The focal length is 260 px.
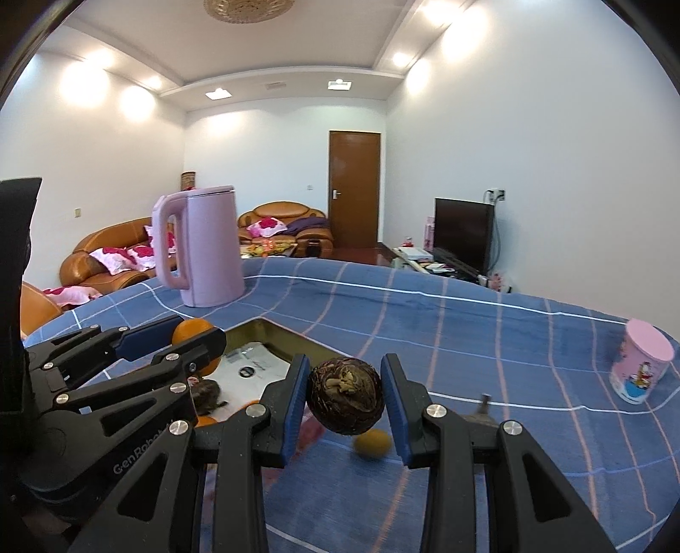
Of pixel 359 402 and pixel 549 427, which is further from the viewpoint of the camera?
pixel 549 427

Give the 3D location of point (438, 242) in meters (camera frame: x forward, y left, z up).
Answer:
(2.001, -0.777, 0.412)

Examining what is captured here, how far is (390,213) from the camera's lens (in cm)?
390.7

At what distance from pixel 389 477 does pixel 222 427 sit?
15.2 cm

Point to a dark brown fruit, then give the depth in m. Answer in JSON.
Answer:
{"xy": [347, 396], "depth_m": 0.099}

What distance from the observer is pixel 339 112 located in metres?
3.658

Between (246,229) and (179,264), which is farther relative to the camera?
(246,229)

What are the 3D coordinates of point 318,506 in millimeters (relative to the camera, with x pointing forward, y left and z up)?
(134, 17, -146)

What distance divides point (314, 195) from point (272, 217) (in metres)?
0.874

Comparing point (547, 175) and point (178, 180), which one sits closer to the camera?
point (547, 175)

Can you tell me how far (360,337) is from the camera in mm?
353

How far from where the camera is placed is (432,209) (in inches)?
96.14

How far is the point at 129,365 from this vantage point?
242 millimetres

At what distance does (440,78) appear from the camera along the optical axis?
5.836 ft

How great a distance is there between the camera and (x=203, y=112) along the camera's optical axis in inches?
130.82

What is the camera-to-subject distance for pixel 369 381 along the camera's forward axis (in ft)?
0.344

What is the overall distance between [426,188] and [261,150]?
2.834 m

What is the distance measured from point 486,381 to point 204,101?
5056 millimetres
